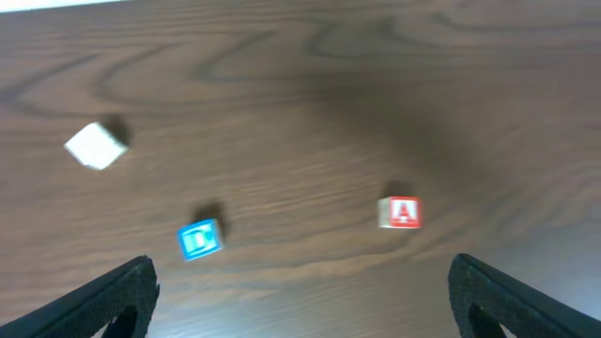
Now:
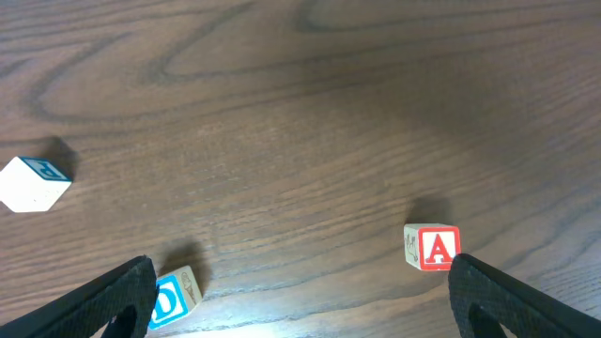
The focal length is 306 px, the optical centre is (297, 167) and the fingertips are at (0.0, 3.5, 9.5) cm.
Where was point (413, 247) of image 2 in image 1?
[386, 212]
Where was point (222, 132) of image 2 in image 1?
[245, 122]
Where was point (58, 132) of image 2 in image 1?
[119, 111]
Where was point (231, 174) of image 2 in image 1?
[252, 153]
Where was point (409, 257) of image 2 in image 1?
[384, 221]
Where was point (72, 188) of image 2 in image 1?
[127, 153]
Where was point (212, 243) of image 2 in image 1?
[234, 204]
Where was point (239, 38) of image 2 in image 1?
[264, 55]
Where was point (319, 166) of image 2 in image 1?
[319, 153]
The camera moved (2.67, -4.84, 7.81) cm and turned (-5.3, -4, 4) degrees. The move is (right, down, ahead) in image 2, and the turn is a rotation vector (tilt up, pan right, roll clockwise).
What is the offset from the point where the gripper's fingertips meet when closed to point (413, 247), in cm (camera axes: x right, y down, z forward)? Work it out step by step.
In image 1: (386, 212)
Lens distortion: small
Corrected for the turn = (386, 212) rotated by (5.3, 4, -4) degrees = (411, 177)
Shift in y = 177 - 247 = -70 px
Pixels from centre = 177 - 167 = 10 px
Depth = (focal length * move down - pixels from centre * move ahead) / shift = (306 * (-4.84) - 10 * 7.81) / (-70) = (-1481.04 - 78.1) / (-70) = -1559.14 / (-70) = 22.3 cm
Right of the camera = (x - centre x) * depth / focal length = (413 - 297) * 22.3 / 306 = 8.5 cm
Down from the camera = (y - centre y) * depth / focal length = (247 - 167) * 22.3 / 306 = 5.8 cm
Offset = (right, down, depth) - fingertips = (8.5, 5.8, 22.3) - (0.0, 3.5, 9.5) = (8.5, 2.3, 12.8) cm
If I closed now, would that point be between the fingertips? no
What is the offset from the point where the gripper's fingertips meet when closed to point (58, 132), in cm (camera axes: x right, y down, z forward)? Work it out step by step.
In image 1: (119, 111)
Lens distortion: small
Corrected for the turn = (119, 111) rotated by (5.3, 4, -4) degrees = (139, 96)
Shift in x = 139 - 58 = 81 px
Pixels from centre = 139 - 297 = -158 px
Depth = (focal length * move right - pixels from centre * move ahead) / shift = (306 * 2.67 - (-158) * 7.81) / 81 = (817.02 - (-1233.98)) / 81 = 2051 / 81 = 25.3 cm
Right of the camera ~ -20.1 cm
Down from the camera ~ -2.9 cm
Offset = (right, down, depth) - fingertips = (-20.1, -2.9, 25.3) - (0.0, 3.5, 9.5) = (-20.1, -6.4, 15.8) cm
If I closed now, would that point be between the fingertips? no
